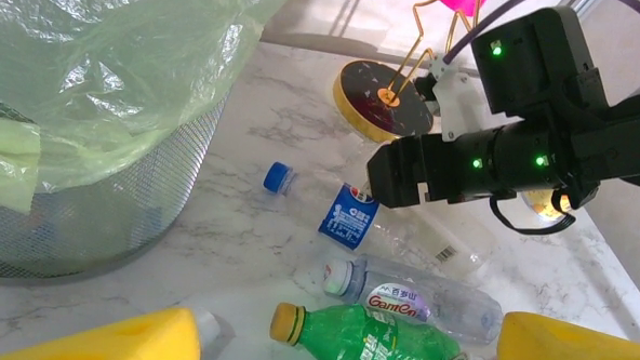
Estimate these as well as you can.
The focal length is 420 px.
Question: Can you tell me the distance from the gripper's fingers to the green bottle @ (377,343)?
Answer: approx 25.2 cm

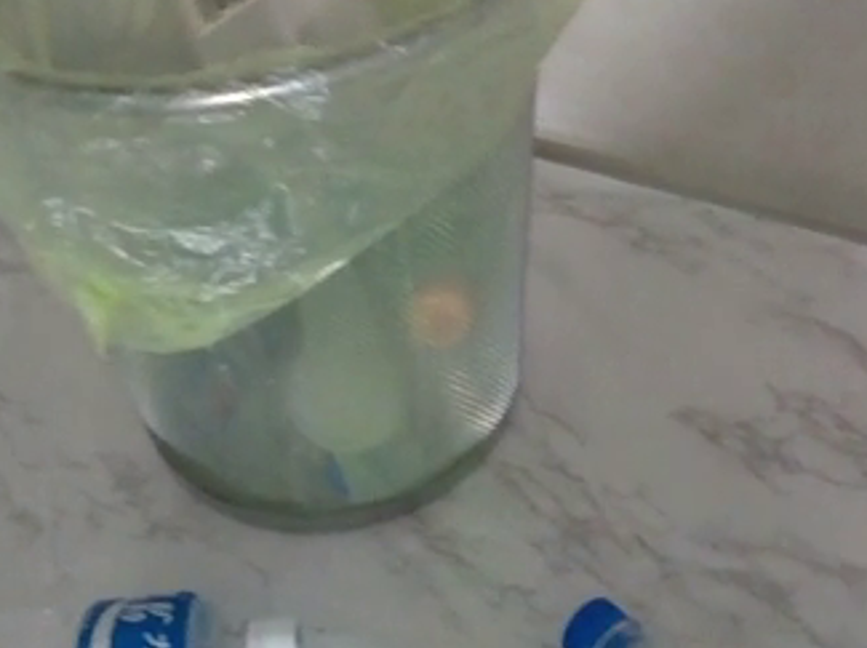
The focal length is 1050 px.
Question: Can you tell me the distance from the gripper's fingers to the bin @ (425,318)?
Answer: approx 33.5 cm

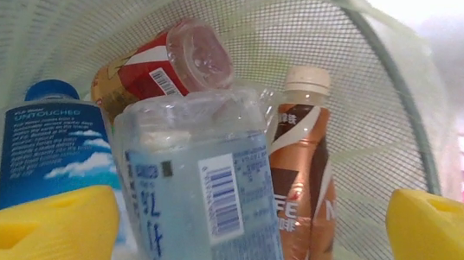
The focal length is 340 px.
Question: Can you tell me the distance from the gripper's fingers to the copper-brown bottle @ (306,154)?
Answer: approx 13.3 cm

